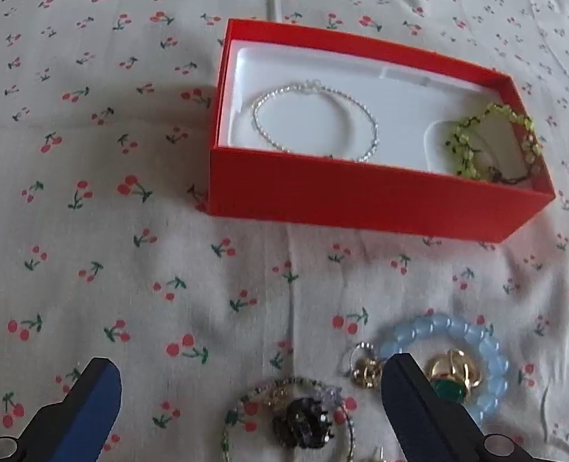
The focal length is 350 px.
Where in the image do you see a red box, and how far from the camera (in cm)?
[367,197], 19.5 cm

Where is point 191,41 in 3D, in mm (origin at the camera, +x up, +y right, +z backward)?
(134, -64, -267)

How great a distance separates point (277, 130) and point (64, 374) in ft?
0.515

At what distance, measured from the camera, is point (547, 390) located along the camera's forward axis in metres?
0.194

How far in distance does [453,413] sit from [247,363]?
0.118 meters

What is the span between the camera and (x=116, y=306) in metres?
0.182

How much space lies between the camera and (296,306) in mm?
198

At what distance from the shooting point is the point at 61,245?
191mm

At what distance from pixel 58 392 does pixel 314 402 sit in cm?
11.8

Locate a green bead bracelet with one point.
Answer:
[495, 142]

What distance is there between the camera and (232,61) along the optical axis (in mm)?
210

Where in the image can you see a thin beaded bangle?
(287, 446)

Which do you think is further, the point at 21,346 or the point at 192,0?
the point at 192,0

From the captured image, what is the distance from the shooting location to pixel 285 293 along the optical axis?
7.87 inches

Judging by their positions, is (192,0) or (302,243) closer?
(302,243)

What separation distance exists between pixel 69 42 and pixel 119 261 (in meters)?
0.188

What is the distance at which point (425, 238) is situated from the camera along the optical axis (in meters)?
0.228

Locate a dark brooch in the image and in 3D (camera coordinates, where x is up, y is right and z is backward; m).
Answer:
[302, 423], at (-0.083, 0.009, -0.166)

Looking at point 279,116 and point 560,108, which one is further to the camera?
point 560,108

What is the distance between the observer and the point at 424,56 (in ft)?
0.736

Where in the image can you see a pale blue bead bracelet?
(481, 349)

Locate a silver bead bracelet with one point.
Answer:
[313,128]

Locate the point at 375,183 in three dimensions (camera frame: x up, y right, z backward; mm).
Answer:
(21, 41, -185)
